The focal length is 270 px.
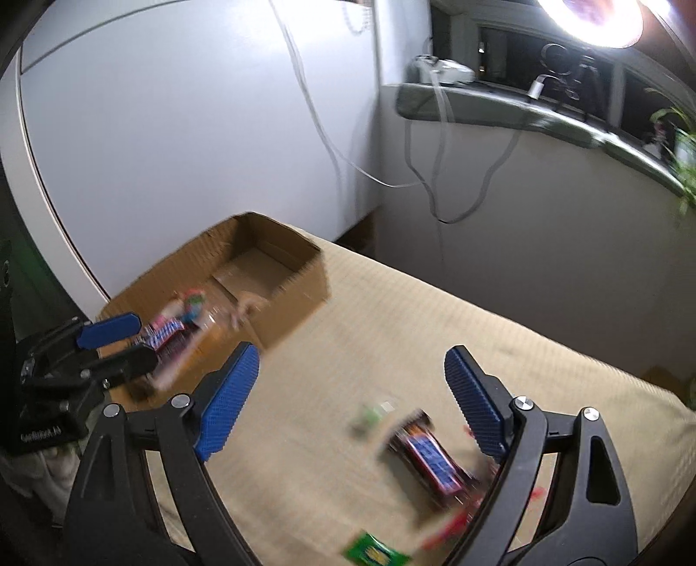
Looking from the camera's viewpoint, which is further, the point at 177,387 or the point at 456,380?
the point at 177,387

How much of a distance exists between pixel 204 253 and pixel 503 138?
540mm

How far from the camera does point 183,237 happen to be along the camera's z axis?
1.021 ft

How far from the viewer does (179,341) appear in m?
0.202

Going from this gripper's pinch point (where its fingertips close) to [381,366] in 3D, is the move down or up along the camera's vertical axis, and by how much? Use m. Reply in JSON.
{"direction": "down", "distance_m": 0.048}

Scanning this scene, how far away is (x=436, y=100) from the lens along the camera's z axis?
0.423 meters

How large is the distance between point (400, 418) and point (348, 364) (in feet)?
0.231

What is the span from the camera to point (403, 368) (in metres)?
0.231

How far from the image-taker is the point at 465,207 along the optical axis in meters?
0.542

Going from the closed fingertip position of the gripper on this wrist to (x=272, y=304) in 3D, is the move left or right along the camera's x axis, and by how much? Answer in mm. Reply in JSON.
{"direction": "left", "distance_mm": 68}

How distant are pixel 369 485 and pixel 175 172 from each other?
387 mm

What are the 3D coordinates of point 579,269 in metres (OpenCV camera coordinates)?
(0.493, -0.012, 0.419)

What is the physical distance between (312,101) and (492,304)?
0.626 meters

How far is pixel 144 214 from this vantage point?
25.1 centimetres

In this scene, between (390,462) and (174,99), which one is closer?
(390,462)

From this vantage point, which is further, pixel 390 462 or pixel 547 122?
pixel 547 122

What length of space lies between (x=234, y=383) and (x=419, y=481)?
169 millimetres

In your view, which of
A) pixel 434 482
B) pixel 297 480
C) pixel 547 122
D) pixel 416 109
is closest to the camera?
pixel 434 482

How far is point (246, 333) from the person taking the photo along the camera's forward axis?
0.700 ft

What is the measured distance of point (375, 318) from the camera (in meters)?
0.276

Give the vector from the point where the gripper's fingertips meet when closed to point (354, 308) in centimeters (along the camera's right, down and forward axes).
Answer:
(0.3, -0.1, 15.9)

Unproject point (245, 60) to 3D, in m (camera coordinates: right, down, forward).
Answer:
(-0.144, -0.293, 0.258)

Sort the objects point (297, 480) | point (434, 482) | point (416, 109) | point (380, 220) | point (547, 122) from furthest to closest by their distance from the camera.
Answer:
point (380, 220), point (416, 109), point (547, 122), point (297, 480), point (434, 482)

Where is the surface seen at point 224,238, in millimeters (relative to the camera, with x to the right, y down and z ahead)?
(-174, -49, 339)

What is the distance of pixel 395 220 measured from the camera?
0.693 m

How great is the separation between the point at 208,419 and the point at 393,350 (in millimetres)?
203

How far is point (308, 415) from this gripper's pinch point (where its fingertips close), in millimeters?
119
